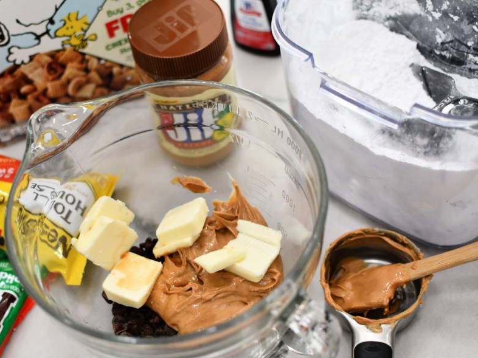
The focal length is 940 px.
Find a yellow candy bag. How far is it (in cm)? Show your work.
Position in the image: (55, 220)
Edges: (34, 269), (73, 179)
Apparent span = sqrt((73 - 34)^2 + (269 - 179)^2) = 98 px
True span ≈ 7.2 cm
Depth = focal length * true span / apparent span = 940 * 7.2 / 98 = 69.1 cm
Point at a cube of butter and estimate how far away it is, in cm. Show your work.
Position in the image: (106, 242)
Edges: (79, 252), (134, 230)
Apparent span = sqrt((134 - 79)^2 + (252 - 230)^2) = 59 px
True span ≈ 4.3 cm
Depth = focal length * true span / apparent span = 940 * 4.3 / 59 = 68.5 cm
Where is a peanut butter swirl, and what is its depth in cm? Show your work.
Position in the image: (206, 289)
Edges: (174, 329), (255, 207)
Apparent span = sqrt((255 - 174)^2 + (329 - 207)^2) = 146 px
True span ≈ 10.3 cm
Depth = focal length * true span / apparent span = 940 * 10.3 / 146 = 66.3 cm
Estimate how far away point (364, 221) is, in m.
0.760
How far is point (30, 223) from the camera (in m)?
0.661
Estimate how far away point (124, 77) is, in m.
0.839
